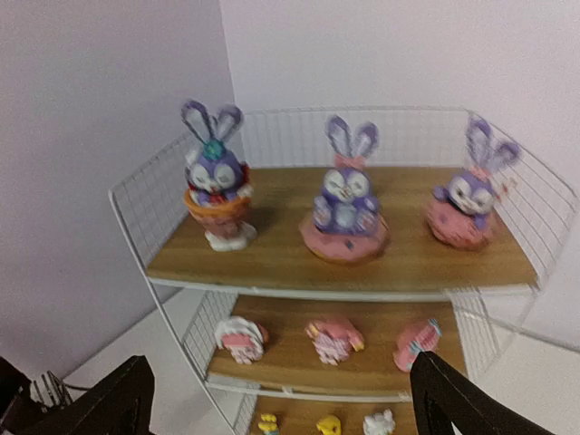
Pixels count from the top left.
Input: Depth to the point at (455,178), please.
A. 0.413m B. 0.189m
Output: B
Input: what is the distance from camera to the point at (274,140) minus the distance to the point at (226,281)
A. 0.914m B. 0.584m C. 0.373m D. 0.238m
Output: B
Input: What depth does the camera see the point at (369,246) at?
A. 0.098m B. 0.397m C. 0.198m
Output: C
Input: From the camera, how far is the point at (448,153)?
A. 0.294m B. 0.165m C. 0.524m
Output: C
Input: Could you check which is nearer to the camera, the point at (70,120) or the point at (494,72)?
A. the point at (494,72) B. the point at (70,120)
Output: A
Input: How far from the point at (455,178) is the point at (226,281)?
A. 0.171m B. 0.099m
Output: A
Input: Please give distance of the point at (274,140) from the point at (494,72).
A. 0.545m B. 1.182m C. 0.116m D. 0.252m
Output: A
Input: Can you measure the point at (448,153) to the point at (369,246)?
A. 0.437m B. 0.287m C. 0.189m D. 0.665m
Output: A
